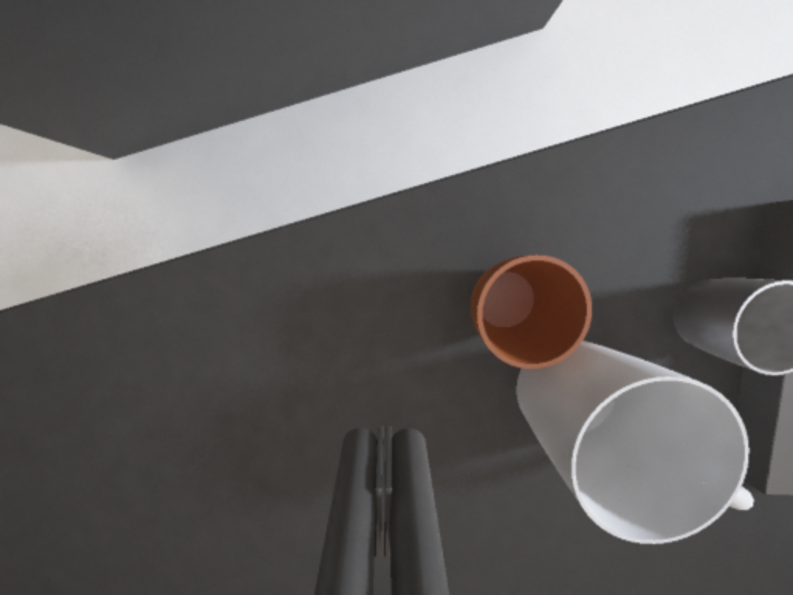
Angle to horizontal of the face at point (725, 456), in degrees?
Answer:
89
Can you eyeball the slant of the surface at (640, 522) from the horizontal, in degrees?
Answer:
89
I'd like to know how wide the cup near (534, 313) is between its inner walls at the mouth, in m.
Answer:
0.05
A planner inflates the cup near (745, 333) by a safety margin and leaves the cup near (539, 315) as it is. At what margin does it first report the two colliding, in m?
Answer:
0.08
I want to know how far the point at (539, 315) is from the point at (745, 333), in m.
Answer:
0.13
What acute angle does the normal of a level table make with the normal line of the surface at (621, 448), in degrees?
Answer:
86
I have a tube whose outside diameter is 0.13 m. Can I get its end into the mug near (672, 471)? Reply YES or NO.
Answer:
NO
